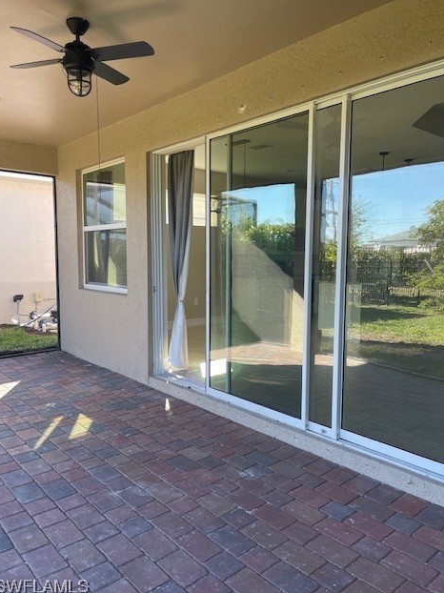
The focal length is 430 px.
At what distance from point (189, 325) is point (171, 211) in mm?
2848

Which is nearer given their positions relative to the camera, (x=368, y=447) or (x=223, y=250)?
(x=368, y=447)

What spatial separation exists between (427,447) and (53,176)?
5.32 m

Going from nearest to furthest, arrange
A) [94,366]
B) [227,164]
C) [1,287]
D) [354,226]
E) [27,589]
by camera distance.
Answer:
[27,589] → [354,226] → [227,164] → [94,366] → [1,287]

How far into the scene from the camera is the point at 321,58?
2.66 meters

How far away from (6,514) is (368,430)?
6.90 ft

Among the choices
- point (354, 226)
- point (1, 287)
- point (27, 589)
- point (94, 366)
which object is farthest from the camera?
point (1, 287)

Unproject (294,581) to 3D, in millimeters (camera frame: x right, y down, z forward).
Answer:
(298, 1163, 1756)

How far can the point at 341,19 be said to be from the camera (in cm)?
247

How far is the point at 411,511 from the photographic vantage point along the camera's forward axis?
2242 mm

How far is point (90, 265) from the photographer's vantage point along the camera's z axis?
539cm

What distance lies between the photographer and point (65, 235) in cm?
562

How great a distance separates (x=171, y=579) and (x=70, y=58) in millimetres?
2576

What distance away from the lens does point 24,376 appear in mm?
4683

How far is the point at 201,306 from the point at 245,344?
3.52m

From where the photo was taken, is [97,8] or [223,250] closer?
[97,8]

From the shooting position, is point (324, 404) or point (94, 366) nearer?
point (324, 404)

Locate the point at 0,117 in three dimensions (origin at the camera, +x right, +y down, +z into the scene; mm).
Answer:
(-2203, -1777, 4263)

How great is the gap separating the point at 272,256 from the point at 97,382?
2.39 metres

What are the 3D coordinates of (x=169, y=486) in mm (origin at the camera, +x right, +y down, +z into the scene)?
(-304, 1094, 2468)

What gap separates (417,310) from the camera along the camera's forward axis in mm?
2500

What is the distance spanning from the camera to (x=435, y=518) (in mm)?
2184

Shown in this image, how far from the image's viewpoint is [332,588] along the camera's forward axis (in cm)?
172
